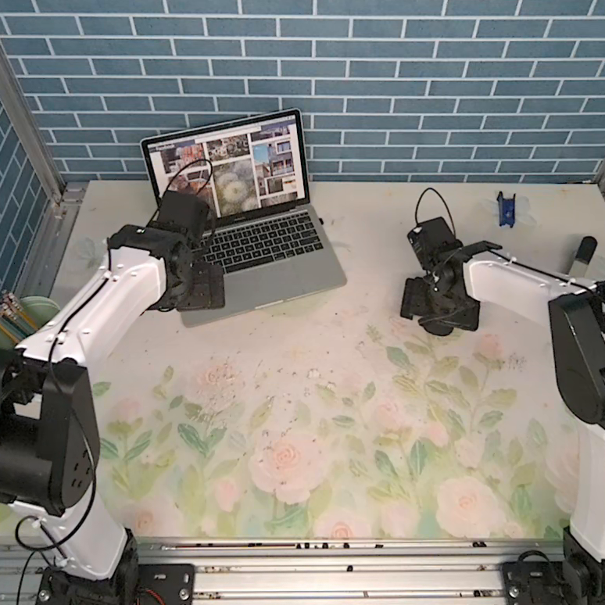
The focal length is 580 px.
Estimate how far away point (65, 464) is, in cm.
46.4
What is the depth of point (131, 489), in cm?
84.2
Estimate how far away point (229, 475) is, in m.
0.853
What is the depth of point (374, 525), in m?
0.810
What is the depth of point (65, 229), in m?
1.186
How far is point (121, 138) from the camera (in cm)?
117.4
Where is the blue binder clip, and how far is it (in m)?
(507, 206), 1.174 m
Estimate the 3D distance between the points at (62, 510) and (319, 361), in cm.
54.4
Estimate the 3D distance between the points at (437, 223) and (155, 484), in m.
0.568
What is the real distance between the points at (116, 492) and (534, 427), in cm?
64.2
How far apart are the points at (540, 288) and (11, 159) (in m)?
0.974
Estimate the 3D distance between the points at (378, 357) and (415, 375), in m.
0.068
